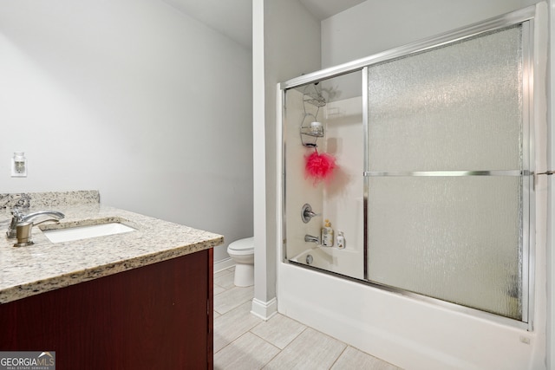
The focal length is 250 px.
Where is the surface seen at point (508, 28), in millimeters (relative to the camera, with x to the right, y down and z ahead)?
(1070, -727, 1137)

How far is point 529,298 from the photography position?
3.50ft

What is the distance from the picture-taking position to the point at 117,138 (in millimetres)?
1924

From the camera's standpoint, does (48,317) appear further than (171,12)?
No

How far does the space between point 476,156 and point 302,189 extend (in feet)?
3.89

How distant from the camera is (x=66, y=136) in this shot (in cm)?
168

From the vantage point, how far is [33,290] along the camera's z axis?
498mm

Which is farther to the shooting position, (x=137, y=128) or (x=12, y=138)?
(x=137, y=128)

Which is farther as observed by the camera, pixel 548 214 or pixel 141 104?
pixel 141 104

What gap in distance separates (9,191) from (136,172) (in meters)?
0.73

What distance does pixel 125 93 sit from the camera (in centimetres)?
196

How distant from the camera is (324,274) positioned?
1.64 metres

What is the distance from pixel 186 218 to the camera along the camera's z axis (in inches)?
93.7

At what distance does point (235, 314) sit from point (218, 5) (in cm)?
265

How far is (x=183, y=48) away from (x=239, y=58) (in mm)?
724

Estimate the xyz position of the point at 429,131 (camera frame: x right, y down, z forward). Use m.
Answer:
(0.89, -0.32, 1.44)

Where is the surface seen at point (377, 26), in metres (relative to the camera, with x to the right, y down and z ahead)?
(0.89, -1.41, 2.19)

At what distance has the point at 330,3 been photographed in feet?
7.37

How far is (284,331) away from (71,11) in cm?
262

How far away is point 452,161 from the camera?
4.49ft

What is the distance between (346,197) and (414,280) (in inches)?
39.2

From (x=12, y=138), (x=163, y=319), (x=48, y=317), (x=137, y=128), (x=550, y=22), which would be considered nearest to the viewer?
(x=48, y=317)

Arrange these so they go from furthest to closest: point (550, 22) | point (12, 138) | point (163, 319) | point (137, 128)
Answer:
1. point (137, 128)
2. point (12, 138)
3. point (550, 22)
4. point (163, 319)
